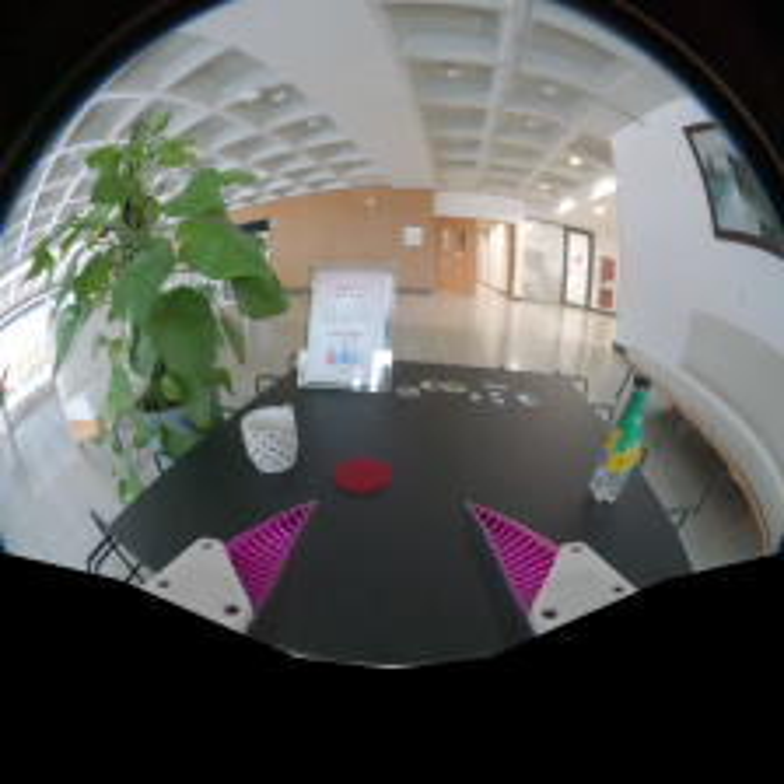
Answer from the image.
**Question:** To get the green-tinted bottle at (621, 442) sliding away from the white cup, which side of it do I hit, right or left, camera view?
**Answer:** left

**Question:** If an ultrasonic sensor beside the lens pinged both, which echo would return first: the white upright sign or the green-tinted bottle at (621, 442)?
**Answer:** the green-tinted bottle

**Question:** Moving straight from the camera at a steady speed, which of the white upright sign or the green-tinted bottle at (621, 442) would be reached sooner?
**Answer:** the green-tinted bottle

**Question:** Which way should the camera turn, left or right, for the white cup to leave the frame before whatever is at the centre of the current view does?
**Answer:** right

